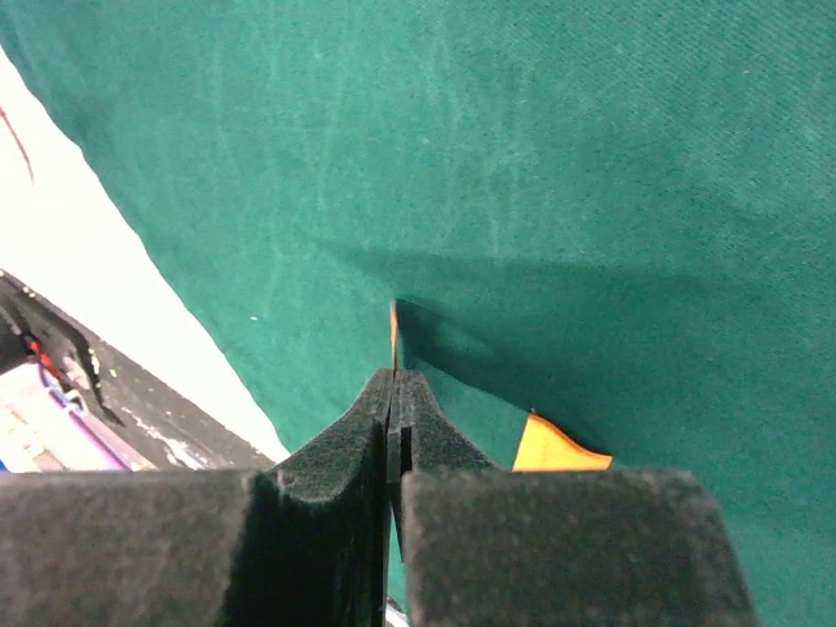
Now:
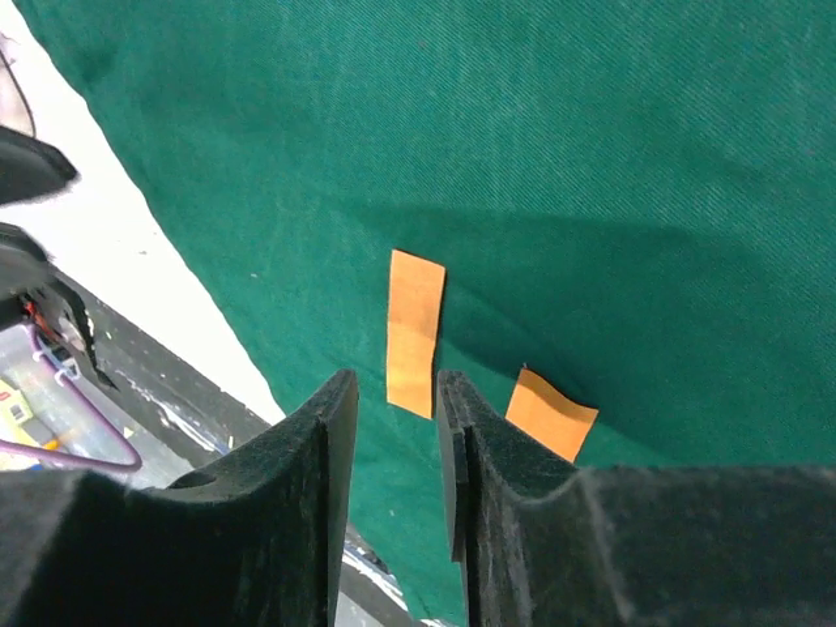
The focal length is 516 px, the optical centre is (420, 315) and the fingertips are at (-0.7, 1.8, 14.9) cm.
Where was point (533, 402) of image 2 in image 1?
[544, 445]
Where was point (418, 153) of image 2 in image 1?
[413, 199]
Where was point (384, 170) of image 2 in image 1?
[379, 216]
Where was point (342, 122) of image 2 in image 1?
[335, 168]
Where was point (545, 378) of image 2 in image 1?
[554, 422]
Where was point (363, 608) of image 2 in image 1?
out of view
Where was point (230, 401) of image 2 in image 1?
[236, 439]
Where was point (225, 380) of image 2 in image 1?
[229, 420]
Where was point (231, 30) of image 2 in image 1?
[219, 81]
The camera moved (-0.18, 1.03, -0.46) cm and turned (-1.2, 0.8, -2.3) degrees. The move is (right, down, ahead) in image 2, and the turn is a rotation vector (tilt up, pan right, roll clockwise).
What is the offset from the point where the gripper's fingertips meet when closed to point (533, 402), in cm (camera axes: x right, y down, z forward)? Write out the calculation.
In image 1: (544, 445)
Lens distortion: small
Corrected for the turn = (544, 445) rotated by (1.2, -0.8, 2.3) degrees = (531, 438)
Shift in y = 438 - 402 = 36 px
Pixels from centre = 438 - 315 = 123 px
Depth = (focal length * move down - pixels from centre * move ahead) / shift = (516 * 1.03 - 123 * (-0.46)) / 36 = (531.48 - (-56.58)) / 36 = 588.06 / 36 = 16.3 cm
Right of the camera = (x - centre x) * depth / focal length = (533 - 420) * 16.3 / 516 = 3.6 cm
Down from the camera = (y - centre y) * depth / focal length = (402 - 315) * 16.3 / 516 = 2.7 cm
Offset = (right, down, depth) - fingertips = (3.6, 2.7, 16.3) - (-0.7, 1.8, 14.9) = (4.3, 0.9, 1.4) cm
Would closing now pinch that exact spot? maybe
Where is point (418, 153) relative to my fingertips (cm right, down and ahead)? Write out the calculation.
In image 1: (413, 199)
Lens distortion: small
Corrected for the turn = (413, 199) rotated by (1.2, -0.8, 2.3) degrees = (411, 187)
Shift in y = 187 - 153 = 34 px
Pixels from centre = 187 - 315 = -128 px
Depth = (focal length * move down - pixels from centre * move ahead) / shift = (516 * 1.03 - (-128) * (-0.46)) / 34 = (531.48 - 58.88) / 34 = 472.6 / 34 = 13.9 cm
Right of the camera = (x - centre x) * depth / focal length = (418 - 420) * 13.9 / 516 = -0.1 cm
Down from the camera = (y - centre y) * depth / focal length = (153 - 315) * 13.9 / 516 = -4.4 cm
Offset = (right, down, depth) - fingertips = (-0.1, -4.4, 13.9) - (-0.7, 1.8, 14.9) = (0.6, -6.2, -1.0) cm
Would closing now pinch that exact spot? no
